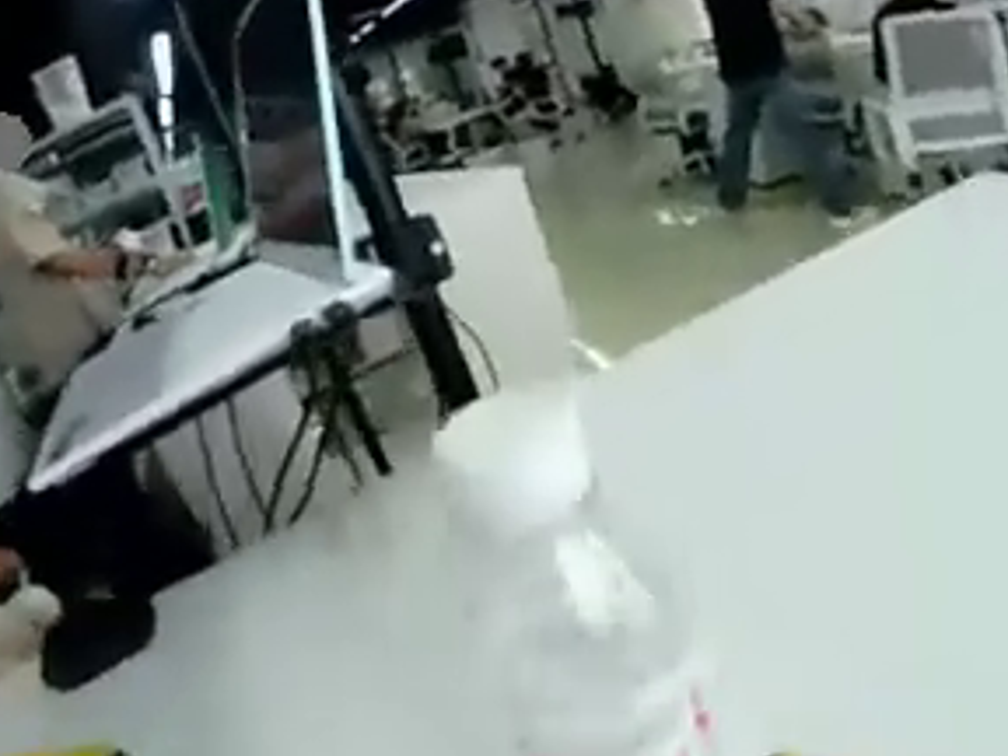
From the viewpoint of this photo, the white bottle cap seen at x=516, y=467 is 14 cm away.
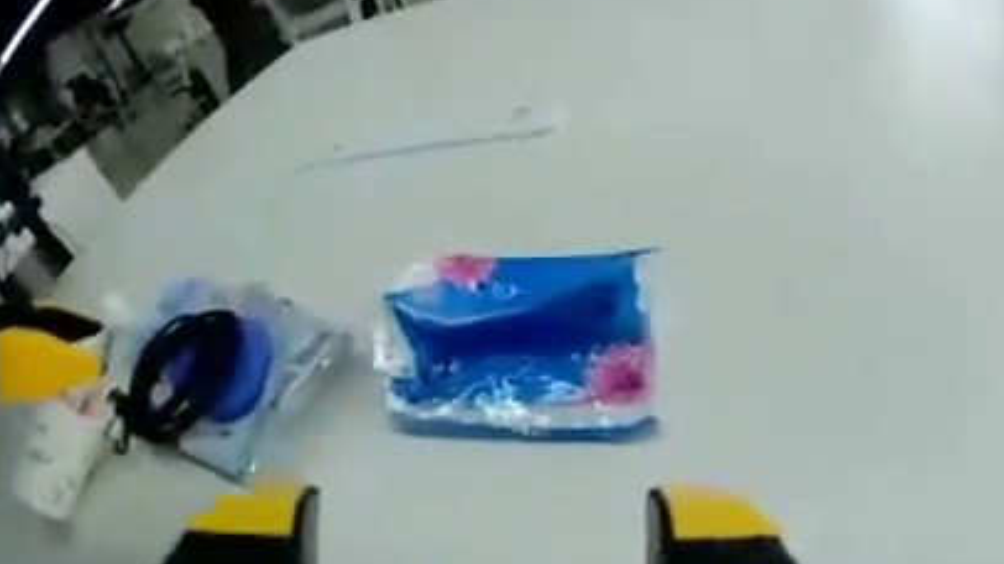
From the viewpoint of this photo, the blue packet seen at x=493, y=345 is 25 cm away.
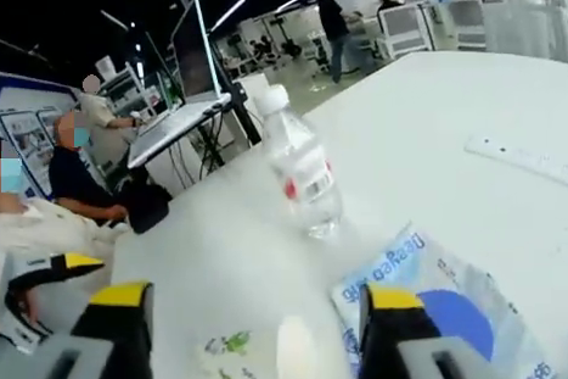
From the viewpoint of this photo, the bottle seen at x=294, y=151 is 24 cm away.
